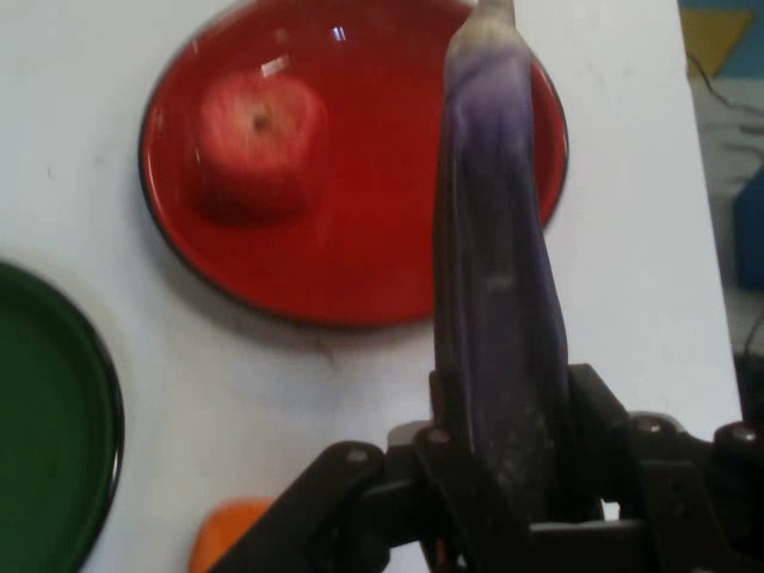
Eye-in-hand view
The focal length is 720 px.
(1) If the left and right halves of the photo were swapped, would the red apple-like fruit at (260, 124) end up in the right half?
Solution: yes
(2) If the camera turned toward the red apple-like fruit at (260, 124) and badly overshot, from which edge of the view would the red apple-like fruit at (260, 124) leave, right or left?
Solution: right
(3) Suppose the image is cut in two down the middle and only the left piece is saved. Is the carrot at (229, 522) in the saved piece?
Solution: yes
(4) Which side edge of the image is the carrot close to, right or left?
Solution: left
(5) In a y-up frame laid over the photo, is the y component of the offset vector from the red apple-like fruit at (260, 124) toward the carrot negative or positive?
Solution: negative
